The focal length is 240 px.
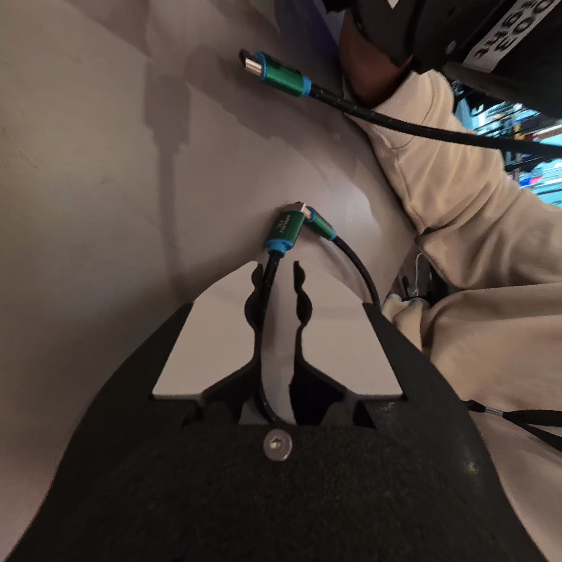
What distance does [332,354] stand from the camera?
0.239 feet

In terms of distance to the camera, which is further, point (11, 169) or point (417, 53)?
point (417, 53)

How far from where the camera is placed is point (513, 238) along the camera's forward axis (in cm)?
34.2

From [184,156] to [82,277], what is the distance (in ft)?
0.239

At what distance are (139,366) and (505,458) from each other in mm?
408

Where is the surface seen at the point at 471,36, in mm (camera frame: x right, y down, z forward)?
(116, -149, 143)

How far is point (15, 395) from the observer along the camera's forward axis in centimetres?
7.7

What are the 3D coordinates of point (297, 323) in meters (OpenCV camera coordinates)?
(0.012, 0.031, 0.173)

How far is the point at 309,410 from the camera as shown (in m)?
0.168

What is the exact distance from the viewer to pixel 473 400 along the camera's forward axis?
1.018 ft

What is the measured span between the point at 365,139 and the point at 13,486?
34.0cm

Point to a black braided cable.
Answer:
(266, 290)

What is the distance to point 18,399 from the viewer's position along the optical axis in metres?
0.077

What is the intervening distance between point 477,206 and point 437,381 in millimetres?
385

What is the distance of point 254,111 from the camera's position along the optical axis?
15.1cm

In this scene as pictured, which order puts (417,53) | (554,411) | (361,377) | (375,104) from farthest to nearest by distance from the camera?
(554,411) → (375,104) → (417,53) → (361,377)

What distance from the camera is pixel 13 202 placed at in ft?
0.256

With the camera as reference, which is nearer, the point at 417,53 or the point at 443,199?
the point at 417,53
